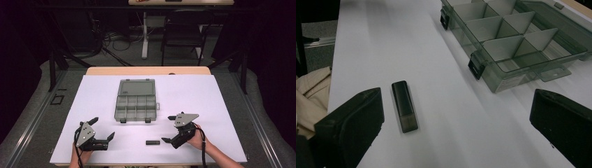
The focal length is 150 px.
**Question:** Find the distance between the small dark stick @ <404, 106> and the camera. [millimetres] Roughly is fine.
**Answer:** 166mm.

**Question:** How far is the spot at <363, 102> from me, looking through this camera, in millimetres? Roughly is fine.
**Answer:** 67mm.

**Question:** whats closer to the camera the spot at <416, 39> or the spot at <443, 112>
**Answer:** The spot at <443, 112>.

